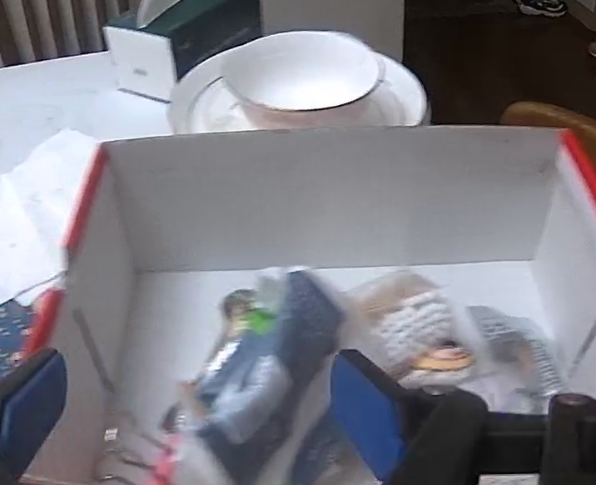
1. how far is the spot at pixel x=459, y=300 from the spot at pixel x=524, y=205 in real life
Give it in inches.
2.9 inches.
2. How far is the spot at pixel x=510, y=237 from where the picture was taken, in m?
0.397 meters.
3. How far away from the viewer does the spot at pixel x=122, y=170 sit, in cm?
35.5 centimeters.
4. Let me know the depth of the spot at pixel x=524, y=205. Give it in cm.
37.7 centimeters.
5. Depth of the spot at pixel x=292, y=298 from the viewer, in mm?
250 millimeters.
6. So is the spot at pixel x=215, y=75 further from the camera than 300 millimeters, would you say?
Yes.
